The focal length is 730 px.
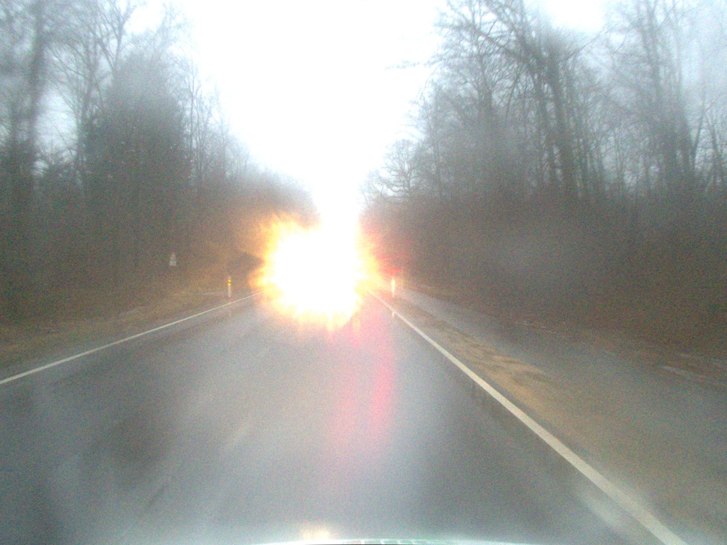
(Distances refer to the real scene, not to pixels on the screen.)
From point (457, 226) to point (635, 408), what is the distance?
49008mm

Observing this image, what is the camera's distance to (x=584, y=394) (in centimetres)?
982

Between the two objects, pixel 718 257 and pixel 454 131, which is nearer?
pixel 718 257

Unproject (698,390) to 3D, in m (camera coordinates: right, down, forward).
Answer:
(4.79, 1.61, 10.52)

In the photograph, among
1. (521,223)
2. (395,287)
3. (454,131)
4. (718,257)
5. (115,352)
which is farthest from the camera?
(454,131)

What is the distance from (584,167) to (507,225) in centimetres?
780

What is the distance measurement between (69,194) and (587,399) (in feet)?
75.2

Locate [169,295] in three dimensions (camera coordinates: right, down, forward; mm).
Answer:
(-10619, 1231, 40196)

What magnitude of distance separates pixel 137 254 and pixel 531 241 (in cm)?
3266

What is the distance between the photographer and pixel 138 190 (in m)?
55.4

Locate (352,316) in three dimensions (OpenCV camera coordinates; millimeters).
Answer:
(-459, 1718, 29873)

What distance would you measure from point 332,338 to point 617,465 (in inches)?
946

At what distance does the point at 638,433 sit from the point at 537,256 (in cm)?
2826

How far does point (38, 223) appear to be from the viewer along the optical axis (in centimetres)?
2930

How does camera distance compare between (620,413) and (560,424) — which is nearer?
(560,424)

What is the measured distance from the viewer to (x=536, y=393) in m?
9.44

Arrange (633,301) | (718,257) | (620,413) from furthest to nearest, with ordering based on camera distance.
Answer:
(633,301)
(718,257)
(620,413)

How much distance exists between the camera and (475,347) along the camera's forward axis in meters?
14.5

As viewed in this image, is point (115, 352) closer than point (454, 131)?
Yes

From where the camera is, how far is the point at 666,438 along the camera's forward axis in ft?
23.6

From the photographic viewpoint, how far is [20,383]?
10.3m

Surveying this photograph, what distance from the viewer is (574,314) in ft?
87.9

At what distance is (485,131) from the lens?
43204mm
